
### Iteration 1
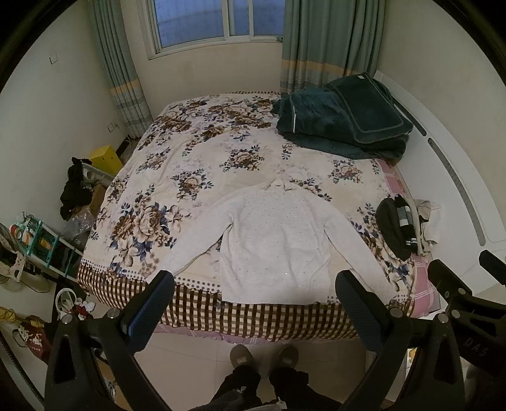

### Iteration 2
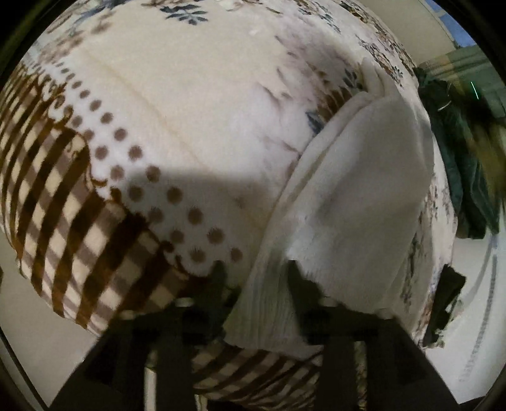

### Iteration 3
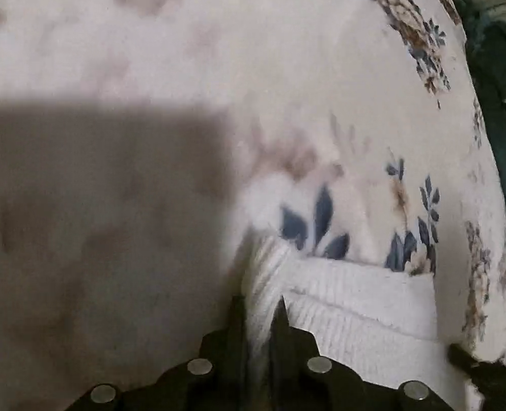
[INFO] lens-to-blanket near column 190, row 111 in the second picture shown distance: 12.0 centimeters
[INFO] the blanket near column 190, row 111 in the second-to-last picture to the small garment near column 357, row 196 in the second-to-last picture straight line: 15.9 centimeters
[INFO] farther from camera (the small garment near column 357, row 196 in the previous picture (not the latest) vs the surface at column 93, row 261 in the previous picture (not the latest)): the small garment near column 357, row 196 in the previous picture (not the latest)
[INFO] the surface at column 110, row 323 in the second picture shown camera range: 8.9 centimeters
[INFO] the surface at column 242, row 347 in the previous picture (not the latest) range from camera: 11.7 centimeters
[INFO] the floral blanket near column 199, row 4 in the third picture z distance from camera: 10.9 centimeters
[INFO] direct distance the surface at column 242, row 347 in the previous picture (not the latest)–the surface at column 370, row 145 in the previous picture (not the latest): 22.0 centimeters
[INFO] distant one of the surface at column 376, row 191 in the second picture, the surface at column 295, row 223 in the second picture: the surface at column 376, row 191 in the second picture
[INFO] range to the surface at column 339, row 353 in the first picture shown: 97.7 centimeters
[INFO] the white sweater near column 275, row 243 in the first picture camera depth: 71.2 centimeters
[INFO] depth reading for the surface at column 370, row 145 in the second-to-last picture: 17.1 centimeters
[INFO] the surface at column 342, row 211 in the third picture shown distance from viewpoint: 14.7 centimeters
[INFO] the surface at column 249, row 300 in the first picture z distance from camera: 60.4 centimeters
